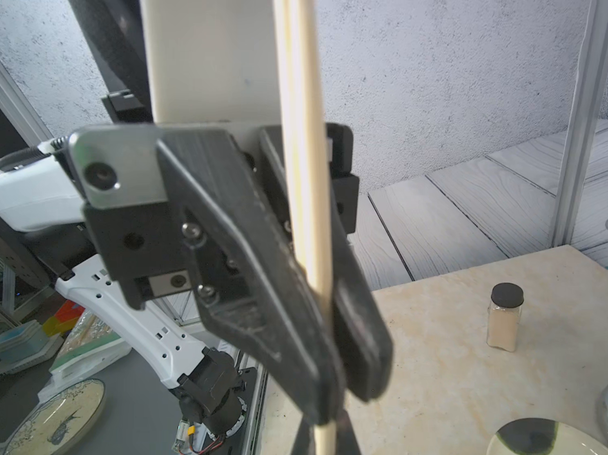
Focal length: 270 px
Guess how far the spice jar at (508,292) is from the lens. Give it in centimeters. Depth: 42.4 centimeters.
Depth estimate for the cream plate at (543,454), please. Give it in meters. The depth is 0.336 meters.
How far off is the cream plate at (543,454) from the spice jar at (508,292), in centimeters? My estimate is 19.6 centimeters.
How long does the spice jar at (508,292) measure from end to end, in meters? I'd say 0.107 meters.
